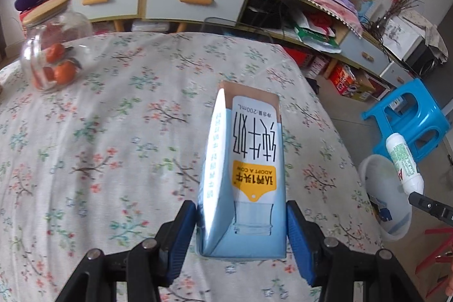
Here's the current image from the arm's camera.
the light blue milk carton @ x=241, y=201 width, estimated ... 49 mm.
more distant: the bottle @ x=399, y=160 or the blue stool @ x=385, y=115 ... The blue stool.
